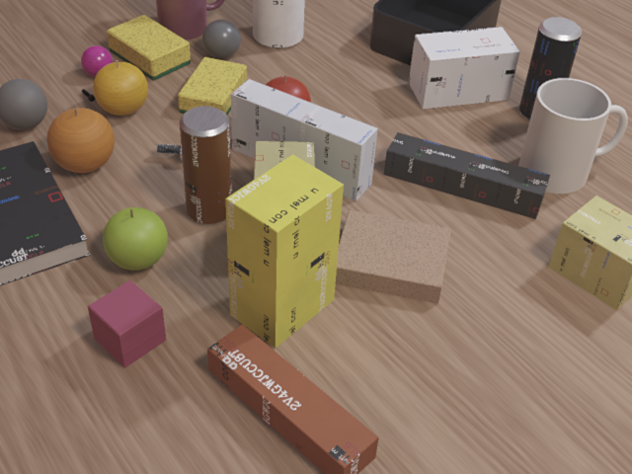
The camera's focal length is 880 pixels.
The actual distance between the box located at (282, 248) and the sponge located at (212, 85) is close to 44 centimetres.
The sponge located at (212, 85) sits 116 centimetres from the camera.
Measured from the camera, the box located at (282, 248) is 79 centimetres away.
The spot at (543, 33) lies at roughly 110 centimetres from the camera.
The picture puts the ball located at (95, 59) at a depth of 118 centimetres.
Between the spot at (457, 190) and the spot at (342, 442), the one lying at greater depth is the spot at (457, 190).
